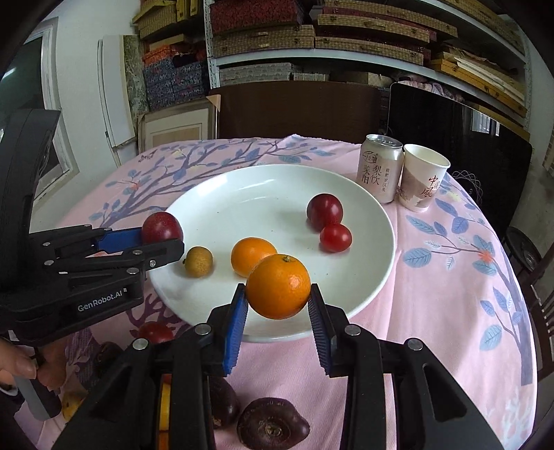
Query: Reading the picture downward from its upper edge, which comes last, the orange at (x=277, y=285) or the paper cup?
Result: the orange
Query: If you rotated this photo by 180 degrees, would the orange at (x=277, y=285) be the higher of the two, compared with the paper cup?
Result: yes
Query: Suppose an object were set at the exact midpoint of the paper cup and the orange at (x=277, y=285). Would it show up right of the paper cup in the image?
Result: no
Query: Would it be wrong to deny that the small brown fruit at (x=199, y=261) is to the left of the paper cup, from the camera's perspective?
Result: yes
